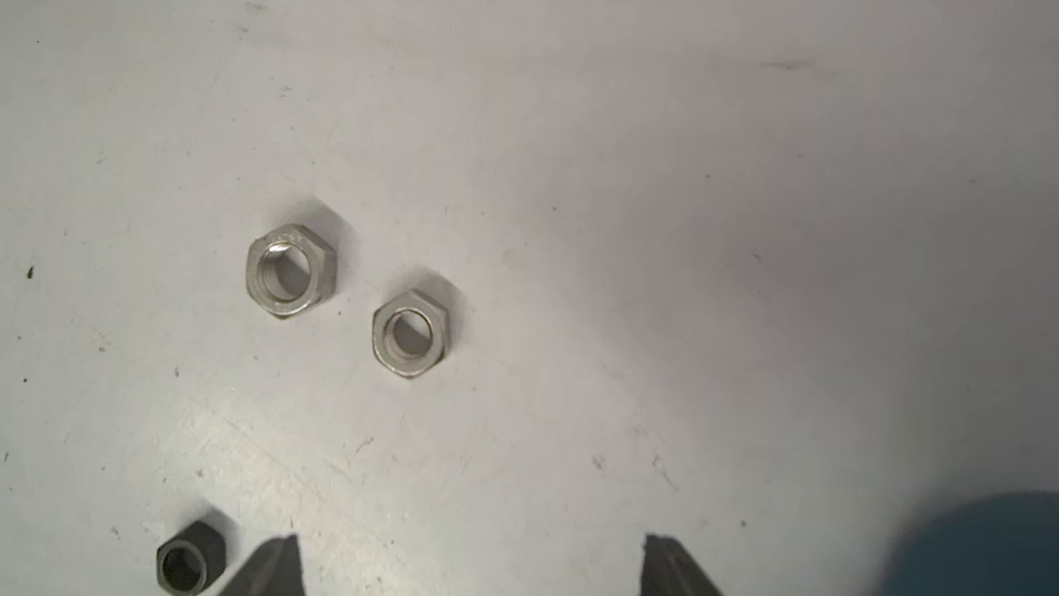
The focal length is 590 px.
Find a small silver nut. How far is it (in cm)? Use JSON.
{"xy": [289, 261], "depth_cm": 18.1}
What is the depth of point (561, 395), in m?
0.171
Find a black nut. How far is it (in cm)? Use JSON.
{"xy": [195, 555], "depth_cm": 17.7}
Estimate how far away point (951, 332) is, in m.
0.157
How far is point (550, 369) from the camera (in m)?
0.172
